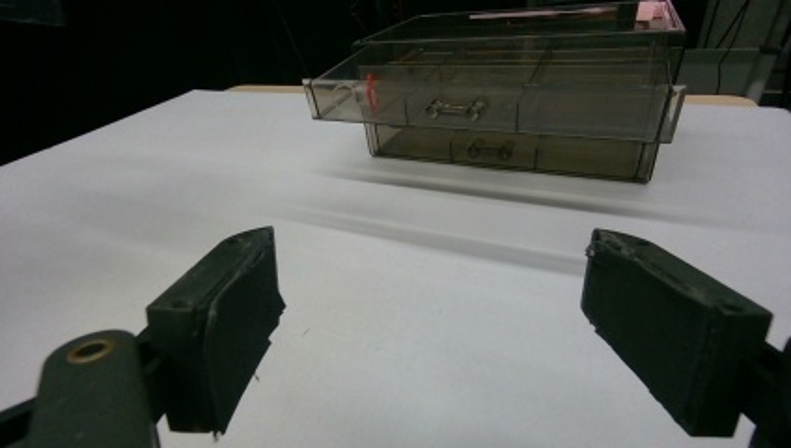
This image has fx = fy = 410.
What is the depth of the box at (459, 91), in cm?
24.5
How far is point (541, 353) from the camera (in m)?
0.190
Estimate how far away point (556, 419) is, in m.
0.164
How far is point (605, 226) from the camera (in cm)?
26.1
